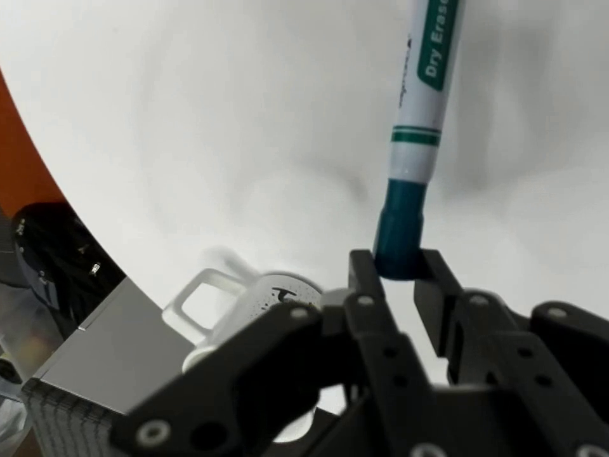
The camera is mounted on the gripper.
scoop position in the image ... can't see any scoop
